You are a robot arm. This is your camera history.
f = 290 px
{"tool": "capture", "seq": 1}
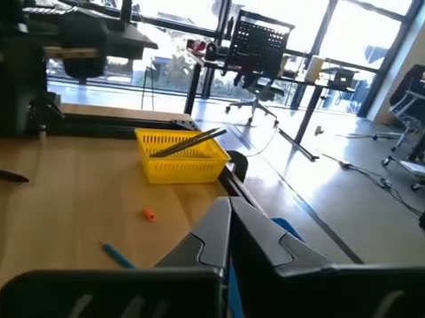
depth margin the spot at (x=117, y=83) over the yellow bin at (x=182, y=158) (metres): 2.96
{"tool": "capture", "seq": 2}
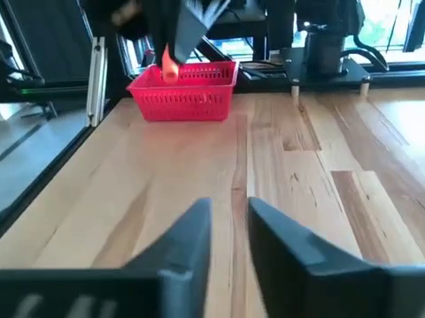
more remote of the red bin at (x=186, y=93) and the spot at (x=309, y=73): spot at (x=309, y=73)
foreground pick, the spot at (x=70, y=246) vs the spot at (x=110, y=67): spot at (x=70, y=246)
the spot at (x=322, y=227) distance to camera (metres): 0.24
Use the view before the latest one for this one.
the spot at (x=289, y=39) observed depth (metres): 2.29
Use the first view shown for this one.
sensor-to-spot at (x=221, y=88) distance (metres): 3.76
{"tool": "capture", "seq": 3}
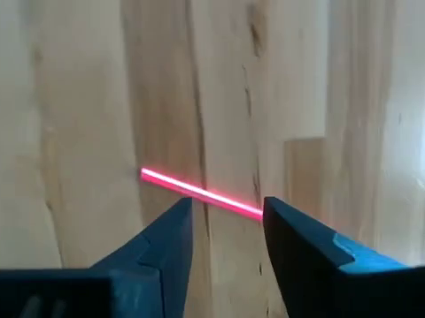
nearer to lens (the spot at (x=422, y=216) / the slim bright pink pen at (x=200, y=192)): slim bright pink pen at (x=200, y=192)
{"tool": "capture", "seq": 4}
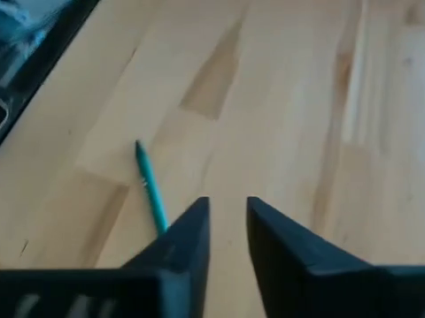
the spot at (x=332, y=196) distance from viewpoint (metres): 0.20
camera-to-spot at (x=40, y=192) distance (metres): 0.18
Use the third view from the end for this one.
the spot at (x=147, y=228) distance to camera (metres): 0.26
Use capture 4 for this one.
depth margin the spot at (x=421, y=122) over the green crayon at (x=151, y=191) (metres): 0.05
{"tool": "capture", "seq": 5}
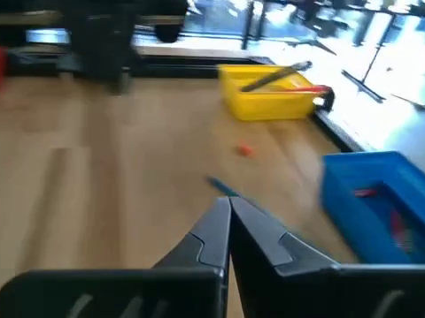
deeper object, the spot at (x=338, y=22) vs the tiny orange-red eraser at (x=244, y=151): spot at (x=338, y=22)
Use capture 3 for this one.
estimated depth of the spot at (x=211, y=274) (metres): 0.21
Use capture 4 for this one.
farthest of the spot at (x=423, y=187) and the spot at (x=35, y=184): spot at (x=423, y=187)
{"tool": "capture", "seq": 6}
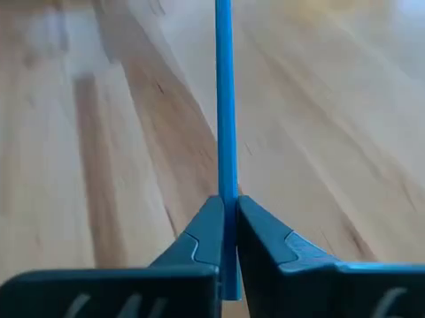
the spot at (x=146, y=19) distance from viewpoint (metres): 0.28
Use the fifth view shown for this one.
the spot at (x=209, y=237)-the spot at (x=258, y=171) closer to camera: spot at (x=209, y=237)
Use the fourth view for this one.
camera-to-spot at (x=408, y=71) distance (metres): 0.25
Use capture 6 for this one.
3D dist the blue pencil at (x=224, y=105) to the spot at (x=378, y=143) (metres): 0.11
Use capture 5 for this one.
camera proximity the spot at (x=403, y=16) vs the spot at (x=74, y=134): spot at (x=74, y=134)
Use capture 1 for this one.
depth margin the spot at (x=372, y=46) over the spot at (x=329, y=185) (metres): 1.82
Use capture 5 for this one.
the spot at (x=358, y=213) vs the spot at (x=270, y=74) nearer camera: spot at (x=358, y=213)
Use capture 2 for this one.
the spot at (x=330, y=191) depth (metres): 0.28
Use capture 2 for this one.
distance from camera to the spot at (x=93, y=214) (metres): 0.27
